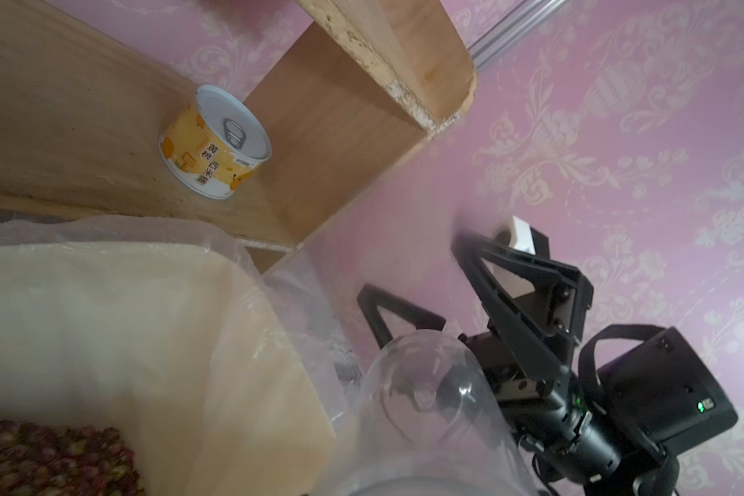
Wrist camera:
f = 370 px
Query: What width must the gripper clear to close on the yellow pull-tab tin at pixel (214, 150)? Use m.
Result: 0.094
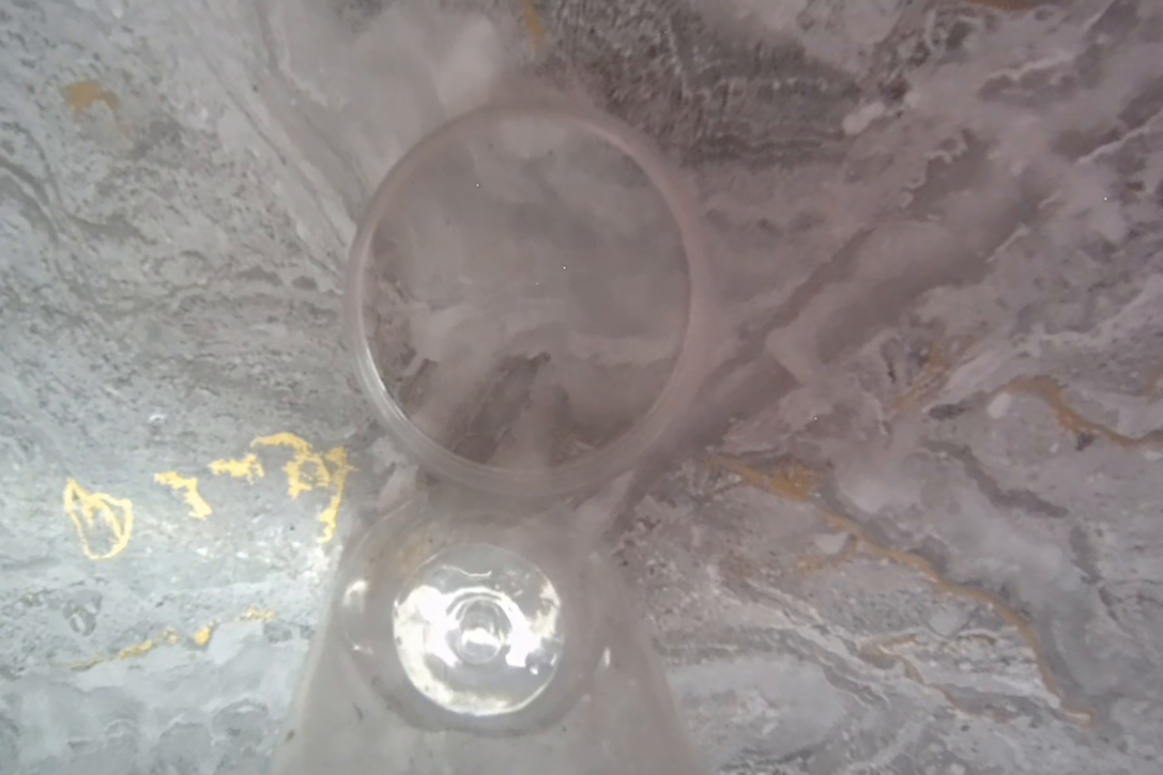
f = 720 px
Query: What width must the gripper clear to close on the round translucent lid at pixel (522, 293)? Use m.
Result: 0.071
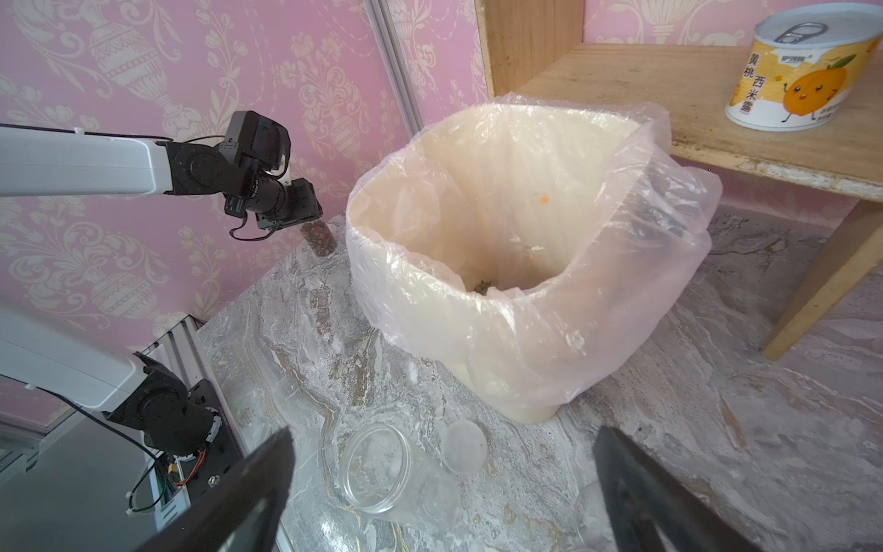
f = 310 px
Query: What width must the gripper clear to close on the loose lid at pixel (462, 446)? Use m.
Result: 0.057
